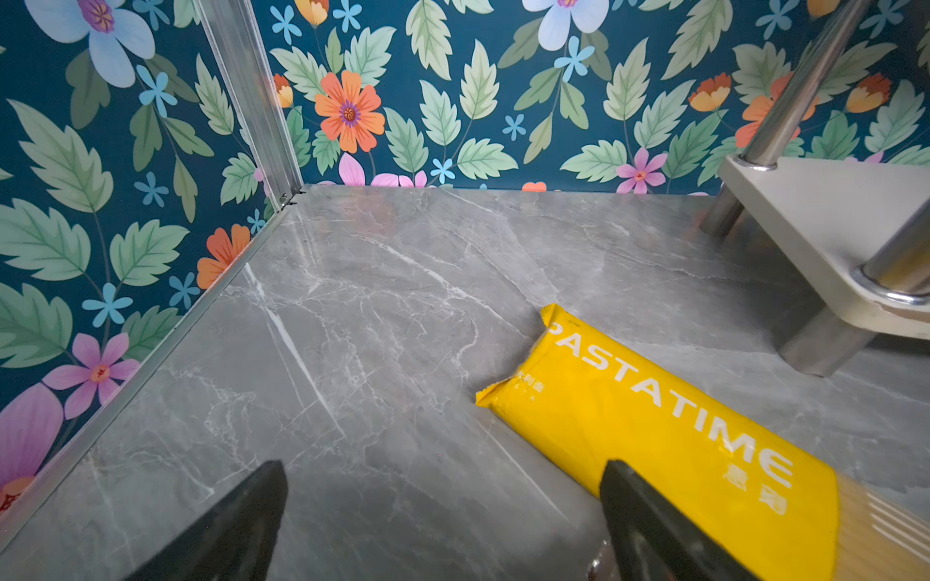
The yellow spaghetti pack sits 11.6 centimeters from the gripper's fingertips.
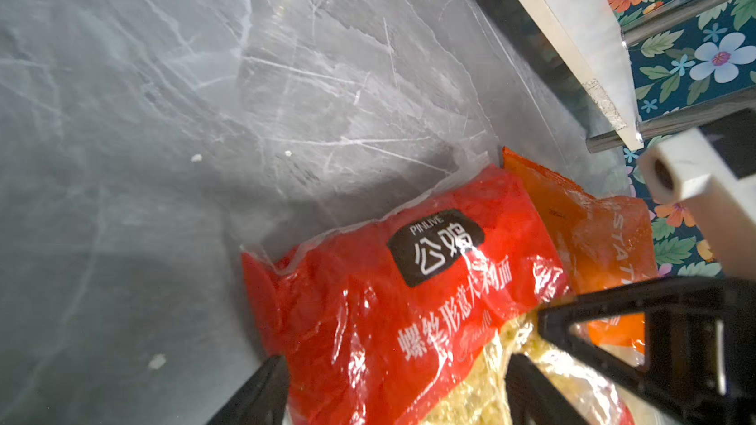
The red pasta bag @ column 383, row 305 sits 3.9 centimeters from the gripper's fingertips.
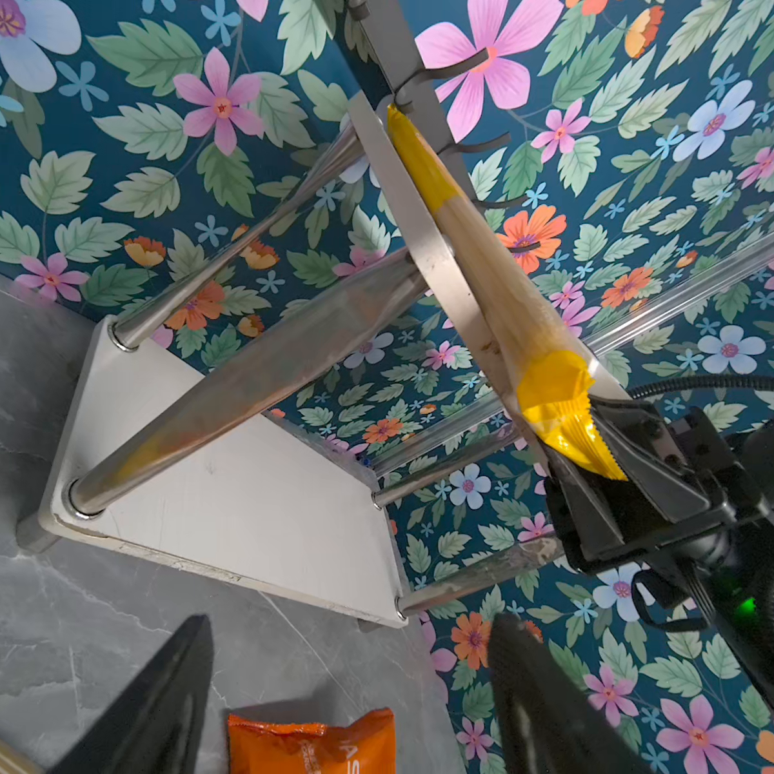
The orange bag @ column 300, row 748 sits 39.1 centimeters from the gripper's fingertips.
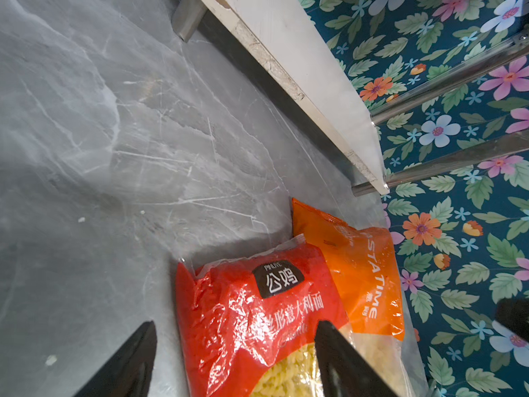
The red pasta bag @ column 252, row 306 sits 7.4 centimeters from the gripper's fingertips.
